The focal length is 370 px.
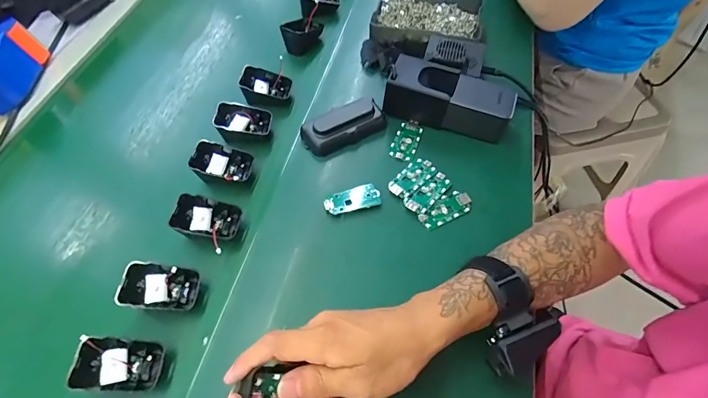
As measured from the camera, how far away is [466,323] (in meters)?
0.297

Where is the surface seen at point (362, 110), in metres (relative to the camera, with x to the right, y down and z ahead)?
(0.012, -0.115, 0.478)

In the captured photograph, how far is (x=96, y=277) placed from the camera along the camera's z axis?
18.75 inches

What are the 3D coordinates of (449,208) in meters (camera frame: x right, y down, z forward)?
(0.110, 0.011, 0.425)

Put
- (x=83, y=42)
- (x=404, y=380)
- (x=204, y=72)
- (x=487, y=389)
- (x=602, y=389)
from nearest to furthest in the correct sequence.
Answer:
(x=404, y=380) < (x=487, y=389) < (x=602, y=389) < (x=204, y=72) < (x=83, y=42)

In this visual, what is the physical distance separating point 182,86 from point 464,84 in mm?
411

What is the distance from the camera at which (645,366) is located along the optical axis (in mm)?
397

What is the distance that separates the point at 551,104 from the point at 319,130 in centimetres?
51.2

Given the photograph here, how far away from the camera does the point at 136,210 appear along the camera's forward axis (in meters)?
0.499

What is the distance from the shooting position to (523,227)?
15.93 inches

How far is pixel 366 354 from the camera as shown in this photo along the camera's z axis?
0.264 m

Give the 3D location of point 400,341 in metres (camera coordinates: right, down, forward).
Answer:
(0.035, 0.106, 0.275)

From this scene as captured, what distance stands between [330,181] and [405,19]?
322mm

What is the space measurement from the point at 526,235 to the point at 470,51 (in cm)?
28.4

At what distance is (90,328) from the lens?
1.442 feet

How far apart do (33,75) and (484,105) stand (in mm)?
668

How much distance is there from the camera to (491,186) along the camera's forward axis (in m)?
0.444

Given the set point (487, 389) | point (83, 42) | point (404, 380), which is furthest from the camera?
point (83, 42)

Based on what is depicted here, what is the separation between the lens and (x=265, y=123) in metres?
0.496

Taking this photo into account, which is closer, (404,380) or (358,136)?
(404,380)

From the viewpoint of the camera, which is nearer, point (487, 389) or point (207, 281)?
point (487, 389)

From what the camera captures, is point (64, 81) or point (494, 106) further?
point (64, 81)

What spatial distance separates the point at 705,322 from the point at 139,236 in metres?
0.607
